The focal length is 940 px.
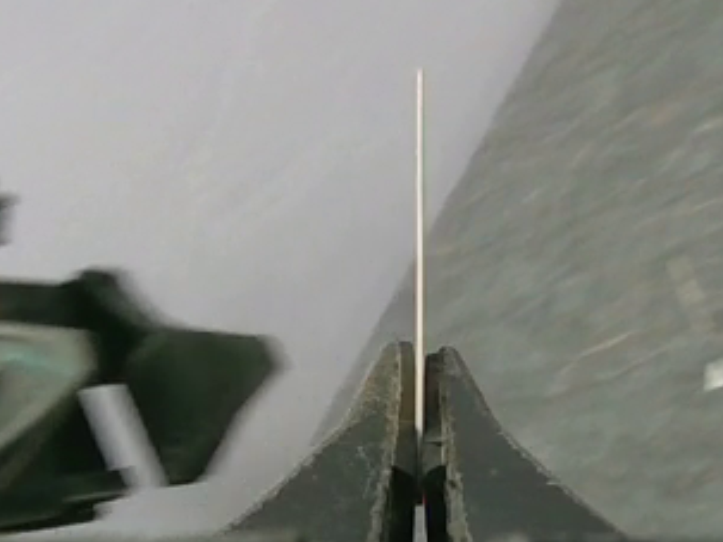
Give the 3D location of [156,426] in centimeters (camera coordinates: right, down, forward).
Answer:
(-7.6, 5.8, 35.7)

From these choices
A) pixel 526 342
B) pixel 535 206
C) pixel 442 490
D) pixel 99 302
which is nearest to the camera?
pixel 442 490

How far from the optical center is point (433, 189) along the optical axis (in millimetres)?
869

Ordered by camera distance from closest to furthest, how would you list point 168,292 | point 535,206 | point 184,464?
point 184,464, point 535,206, point 168,292

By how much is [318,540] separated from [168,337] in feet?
0.939

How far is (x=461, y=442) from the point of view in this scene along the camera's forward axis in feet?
0.333

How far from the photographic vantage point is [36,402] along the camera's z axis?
0.883 feet

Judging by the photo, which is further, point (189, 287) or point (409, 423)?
point (189, 287)

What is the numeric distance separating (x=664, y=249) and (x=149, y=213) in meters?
0.465

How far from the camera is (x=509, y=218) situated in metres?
0.703

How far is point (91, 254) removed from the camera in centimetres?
80.3

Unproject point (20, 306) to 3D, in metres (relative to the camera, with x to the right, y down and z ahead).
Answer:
(-0.131, 0.014, 0.370)

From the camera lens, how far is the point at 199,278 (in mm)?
833

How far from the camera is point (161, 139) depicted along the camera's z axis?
816 mm

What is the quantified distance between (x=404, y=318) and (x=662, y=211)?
31.1 centimetres

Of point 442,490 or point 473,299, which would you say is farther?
point 473,299

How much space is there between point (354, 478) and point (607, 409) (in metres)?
0.414

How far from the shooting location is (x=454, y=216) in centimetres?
79.7

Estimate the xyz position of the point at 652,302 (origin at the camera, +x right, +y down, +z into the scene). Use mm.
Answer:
(159, 17, 498)

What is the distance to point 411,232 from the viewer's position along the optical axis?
89.1 centimetres

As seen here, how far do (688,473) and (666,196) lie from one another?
0.190m

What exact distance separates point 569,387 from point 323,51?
1.491 ft

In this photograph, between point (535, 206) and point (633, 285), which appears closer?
point (633, 285)
